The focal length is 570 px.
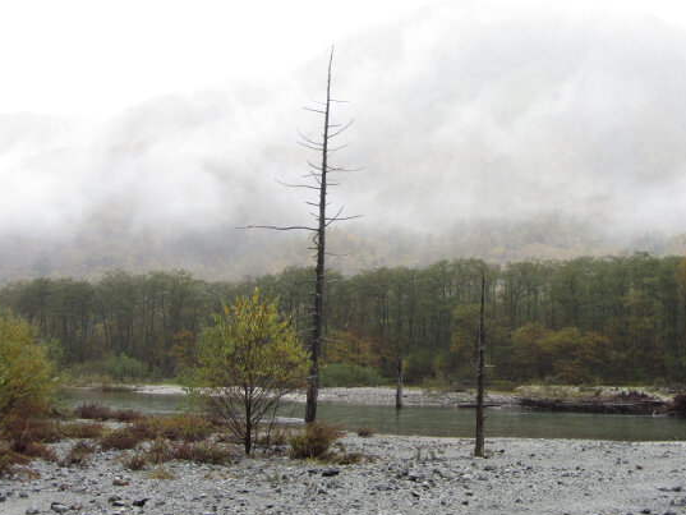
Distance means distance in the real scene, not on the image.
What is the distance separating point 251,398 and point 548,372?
219ft

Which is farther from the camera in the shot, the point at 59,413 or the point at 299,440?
the point at 59,413

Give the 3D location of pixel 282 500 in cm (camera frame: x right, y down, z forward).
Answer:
(-116, 475, 1124)

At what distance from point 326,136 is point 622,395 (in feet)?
145

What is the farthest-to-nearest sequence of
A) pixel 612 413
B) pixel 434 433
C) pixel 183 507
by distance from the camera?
pixel 612 413 > pixel 434 433 > pixel 183 507

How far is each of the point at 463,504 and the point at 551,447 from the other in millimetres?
13715

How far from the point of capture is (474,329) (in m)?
79.1

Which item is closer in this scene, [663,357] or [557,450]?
[557,450]

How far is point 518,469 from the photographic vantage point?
1616 centimetres

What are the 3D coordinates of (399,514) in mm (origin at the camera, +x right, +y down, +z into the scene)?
(1036, 4695, 10415)

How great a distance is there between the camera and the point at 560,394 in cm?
5800

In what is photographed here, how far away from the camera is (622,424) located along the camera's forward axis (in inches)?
1486

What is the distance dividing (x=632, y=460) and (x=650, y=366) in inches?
2435

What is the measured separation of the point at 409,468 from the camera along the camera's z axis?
50.9 feet

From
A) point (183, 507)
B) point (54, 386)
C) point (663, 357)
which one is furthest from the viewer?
point (663, 357)

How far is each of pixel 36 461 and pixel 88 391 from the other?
63.2 m

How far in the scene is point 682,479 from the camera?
1429 cm

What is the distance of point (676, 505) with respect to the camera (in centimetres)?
1103

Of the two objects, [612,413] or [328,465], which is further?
[612,413]

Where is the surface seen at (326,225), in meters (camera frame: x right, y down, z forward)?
(-0.55, -1.08, 19.16)

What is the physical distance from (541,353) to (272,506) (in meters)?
70.1

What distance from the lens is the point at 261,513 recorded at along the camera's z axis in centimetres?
1024

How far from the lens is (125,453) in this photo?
16474 mm
